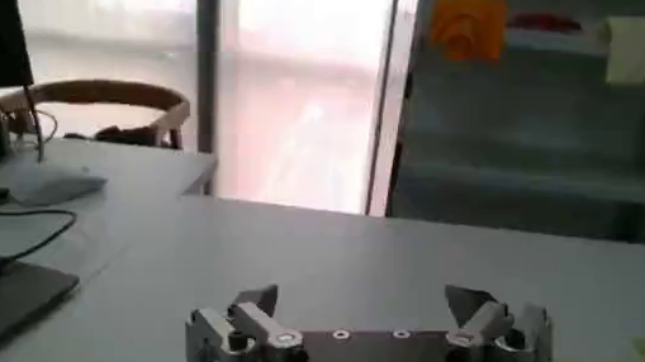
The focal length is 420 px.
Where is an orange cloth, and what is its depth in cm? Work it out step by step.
Pixel: (468, 27)
Edge pixels: (431, 28), (504, 28)
Apparent span = 504 - 431 = 73 px
Actual span ≈ 17.7 cm
Depth = focal length × actual span / apparent span = 420 × 17.7 / 73 = 101.8 cm
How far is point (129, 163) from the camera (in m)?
0.69
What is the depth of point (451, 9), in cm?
100.0
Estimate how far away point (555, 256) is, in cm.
54.1
